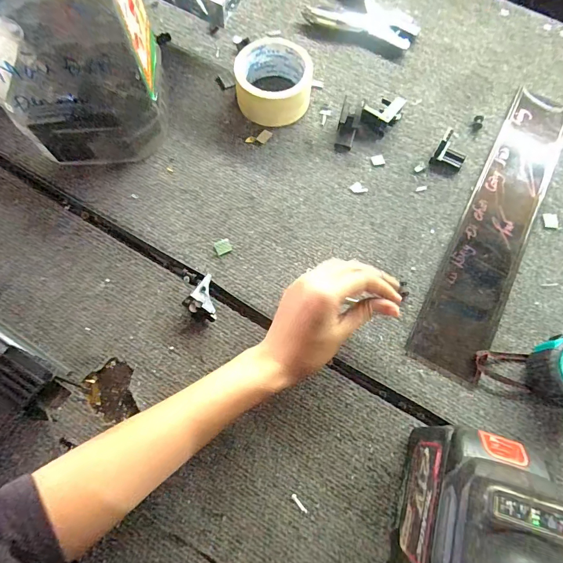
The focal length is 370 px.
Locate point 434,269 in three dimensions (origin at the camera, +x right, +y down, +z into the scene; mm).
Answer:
(169, -13, 409)

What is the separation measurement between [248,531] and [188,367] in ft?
0.51

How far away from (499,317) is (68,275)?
1.512 ft

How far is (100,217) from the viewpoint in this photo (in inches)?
16.77

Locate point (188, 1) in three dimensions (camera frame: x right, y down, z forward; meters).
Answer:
(-0.108, -0.328, 0.435)

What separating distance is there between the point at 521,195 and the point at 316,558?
1.466 ft

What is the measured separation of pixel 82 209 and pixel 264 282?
233 mm

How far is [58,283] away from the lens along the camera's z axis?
1.311 ft

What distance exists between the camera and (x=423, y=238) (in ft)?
1.39

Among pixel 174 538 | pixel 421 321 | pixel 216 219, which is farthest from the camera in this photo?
pixel 216 219

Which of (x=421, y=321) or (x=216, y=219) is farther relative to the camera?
(x=216, y=219)

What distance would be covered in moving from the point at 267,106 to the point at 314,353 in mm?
319

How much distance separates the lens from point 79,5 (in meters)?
0.29

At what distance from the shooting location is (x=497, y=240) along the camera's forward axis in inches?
16.64

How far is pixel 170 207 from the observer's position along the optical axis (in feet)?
1.41

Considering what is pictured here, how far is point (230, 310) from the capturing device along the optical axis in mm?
390

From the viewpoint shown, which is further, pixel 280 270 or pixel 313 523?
pixel 280 270

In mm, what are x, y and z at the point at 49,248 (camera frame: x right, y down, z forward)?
(-258, -36, 412)

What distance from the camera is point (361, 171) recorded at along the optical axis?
0.46m

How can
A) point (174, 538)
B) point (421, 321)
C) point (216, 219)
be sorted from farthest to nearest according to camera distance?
point (216, 219), point (421, 321), point (174, 538)

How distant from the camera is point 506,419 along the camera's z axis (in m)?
0.35

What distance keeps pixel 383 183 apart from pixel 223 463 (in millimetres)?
354
